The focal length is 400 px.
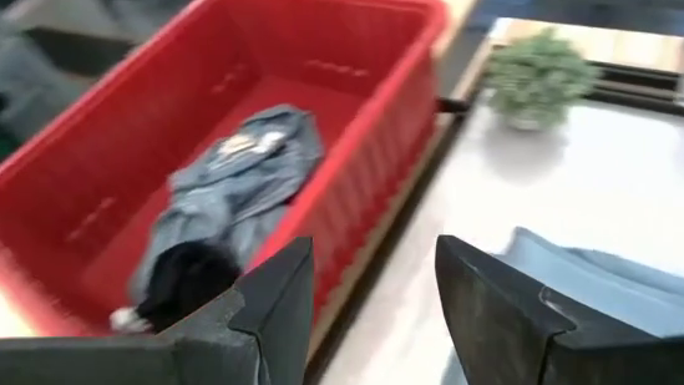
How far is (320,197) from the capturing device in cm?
39.4

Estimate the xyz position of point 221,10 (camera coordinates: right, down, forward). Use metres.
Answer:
(-0.213, -0.321, 0.701)

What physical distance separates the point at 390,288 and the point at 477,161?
25.1cm

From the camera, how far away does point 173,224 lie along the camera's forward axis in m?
0.585

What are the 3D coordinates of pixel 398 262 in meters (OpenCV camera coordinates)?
(0.079, 0.098, 0.573)

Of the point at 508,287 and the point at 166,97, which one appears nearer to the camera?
the point at 508,287

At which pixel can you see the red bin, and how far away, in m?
[310,1], 0.618 m

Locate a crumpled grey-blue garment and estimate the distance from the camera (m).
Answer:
[236,188], 0.593 m

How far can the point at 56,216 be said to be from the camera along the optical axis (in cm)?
57.9

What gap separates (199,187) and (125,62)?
0.222 metres

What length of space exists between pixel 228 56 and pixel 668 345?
2.601 ft

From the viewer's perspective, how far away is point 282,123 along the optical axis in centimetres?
67.1

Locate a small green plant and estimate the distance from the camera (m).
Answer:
(540, 76), 0.552 m

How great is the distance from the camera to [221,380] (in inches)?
1.74

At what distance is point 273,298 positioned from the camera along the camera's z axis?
6.9 cm

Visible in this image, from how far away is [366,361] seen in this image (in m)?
0.502

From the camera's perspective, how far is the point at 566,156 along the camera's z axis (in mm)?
612

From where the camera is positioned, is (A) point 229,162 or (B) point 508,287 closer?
(B) point 508,287

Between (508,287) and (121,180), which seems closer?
(508,287)

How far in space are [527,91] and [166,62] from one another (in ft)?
1.825
